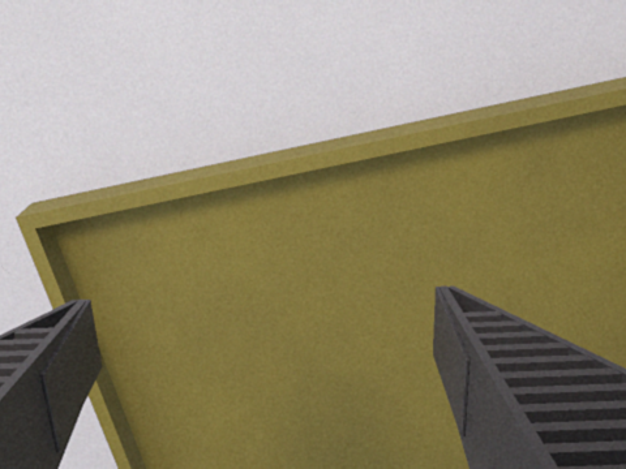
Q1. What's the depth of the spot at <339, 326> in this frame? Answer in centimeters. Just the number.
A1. 28.9

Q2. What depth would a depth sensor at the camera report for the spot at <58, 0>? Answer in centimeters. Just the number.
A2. 24.1

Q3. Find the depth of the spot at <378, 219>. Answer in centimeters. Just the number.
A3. 27.1

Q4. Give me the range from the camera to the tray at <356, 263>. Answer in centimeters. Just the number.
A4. 27.8

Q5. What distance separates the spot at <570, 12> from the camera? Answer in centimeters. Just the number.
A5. 24.5

